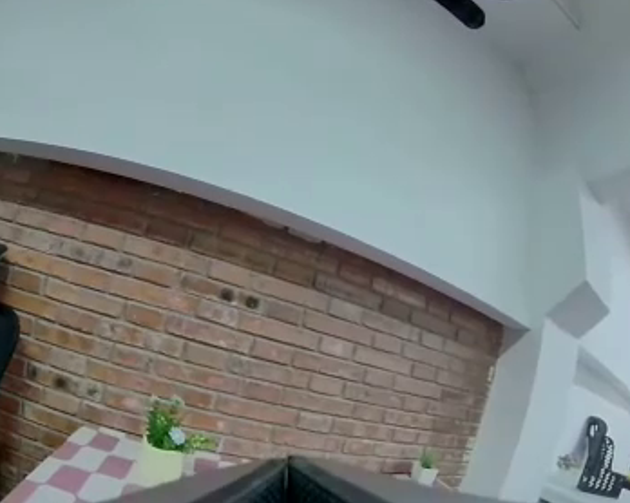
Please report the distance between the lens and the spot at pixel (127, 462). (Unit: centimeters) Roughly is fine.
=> Roughly 39 cm.
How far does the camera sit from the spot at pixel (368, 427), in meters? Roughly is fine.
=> That's 0.76 m.
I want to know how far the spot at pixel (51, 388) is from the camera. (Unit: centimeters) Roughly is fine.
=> 46 cm or so.
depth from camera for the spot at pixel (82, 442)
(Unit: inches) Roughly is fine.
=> About 15 in from the camera.
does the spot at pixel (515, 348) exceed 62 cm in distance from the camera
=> yep
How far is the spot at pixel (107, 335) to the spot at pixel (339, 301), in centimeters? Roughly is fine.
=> About 66 cm, straight-line.
